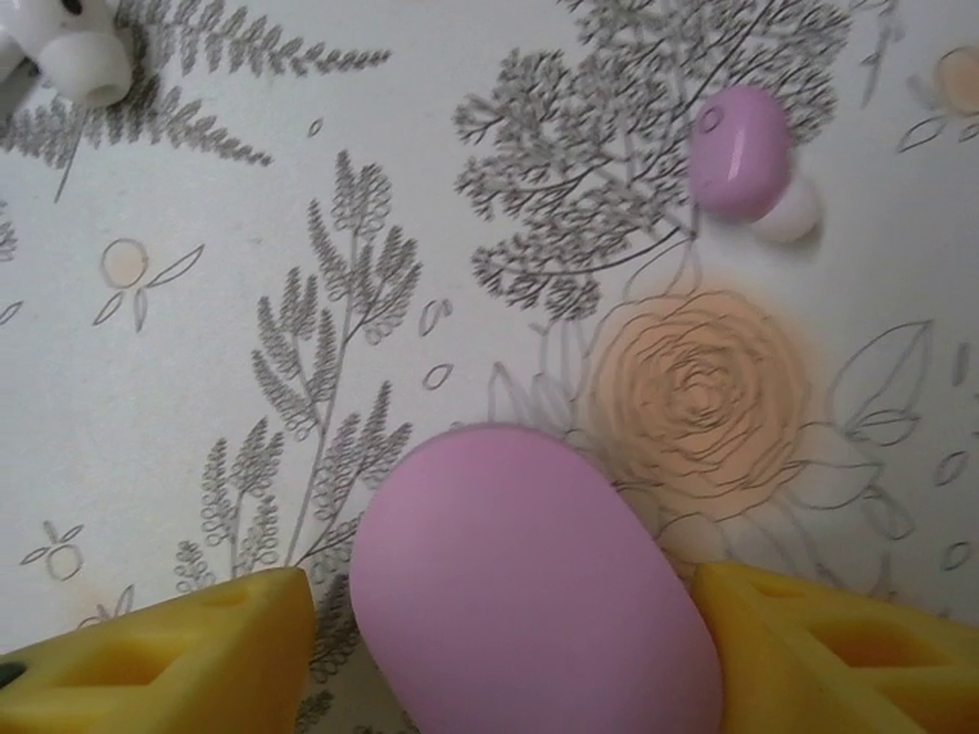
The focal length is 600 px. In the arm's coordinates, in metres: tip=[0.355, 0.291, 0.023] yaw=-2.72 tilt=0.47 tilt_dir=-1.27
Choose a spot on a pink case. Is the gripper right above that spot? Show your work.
Pink case: pixel (536, 610)
Spot straight below the gripper: (501, 594)
Offset right in the image ≈ 0.002 m
Offset up in the image ≈ 0.006 m (as if seen from straight overhead; perspective puts the point's pixel below the landing spot)
Image right, in the arm's axes = (cos(yaw), sin(yaw)) = (cos(-2.72), sin(-2.72)) = (-0.912, -0.409)
Image up, in the arm's axes = (-sin(yaw), cos(yaw)) = (0.409, -0.912)
Move = offset right · image right + offset up · image up = 0.002 · (-0.912, -0.409) + 0.006 · (0.409, -0.912) = (0.001, -0.006) m
Target = tip + move = (0.355, 0.291) + (0.001, -0.006) = (0.356, 0.285) m
Length of the move = √(0.001² + (-0.006)²) = 0.006 m
Lined up (within 0.02 m)? 0.006 < 0.02, so yes
